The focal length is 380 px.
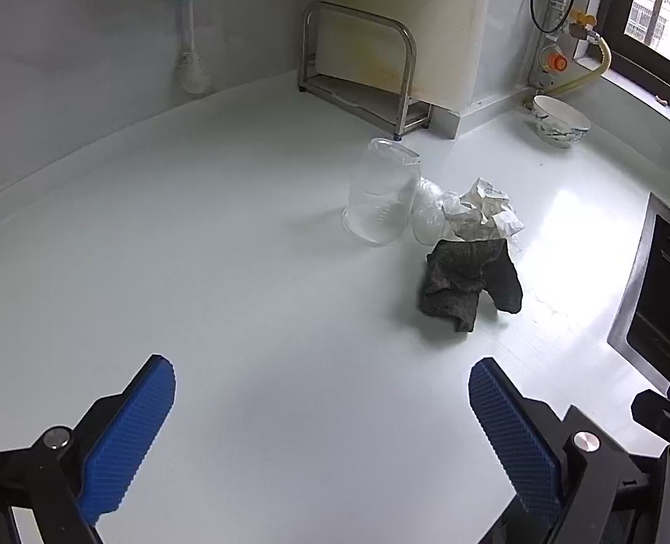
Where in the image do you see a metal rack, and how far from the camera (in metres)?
(360, 67), 0.505 metres

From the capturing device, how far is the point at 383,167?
1.104 feet

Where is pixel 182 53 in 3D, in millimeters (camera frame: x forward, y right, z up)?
(433, -209, 299)

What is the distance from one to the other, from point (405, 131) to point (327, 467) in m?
0.454

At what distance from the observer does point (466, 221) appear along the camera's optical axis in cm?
32.8

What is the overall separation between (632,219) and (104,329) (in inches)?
28.22

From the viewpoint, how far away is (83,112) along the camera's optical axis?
0.383 metres

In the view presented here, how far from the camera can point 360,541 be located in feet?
0.687

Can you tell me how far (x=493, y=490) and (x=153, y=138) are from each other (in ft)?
1.868

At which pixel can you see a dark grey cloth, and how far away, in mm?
[469,282], 324 mm

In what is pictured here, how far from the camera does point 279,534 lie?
208 mm

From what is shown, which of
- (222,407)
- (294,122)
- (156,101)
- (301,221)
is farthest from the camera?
(294,122)

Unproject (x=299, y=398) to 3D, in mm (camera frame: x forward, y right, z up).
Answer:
(275, -26, -95)

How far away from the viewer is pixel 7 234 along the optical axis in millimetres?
346

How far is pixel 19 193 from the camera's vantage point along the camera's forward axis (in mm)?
364

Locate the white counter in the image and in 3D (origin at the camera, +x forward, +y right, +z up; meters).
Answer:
(229, 310), at (0.320, -0.091, -0.033)

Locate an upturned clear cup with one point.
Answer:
[382,198]

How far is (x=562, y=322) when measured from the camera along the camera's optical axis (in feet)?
1.108

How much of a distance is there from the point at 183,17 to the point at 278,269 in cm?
36.7

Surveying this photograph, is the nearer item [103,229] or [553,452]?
[553,452]

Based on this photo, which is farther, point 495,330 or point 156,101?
point 156,101
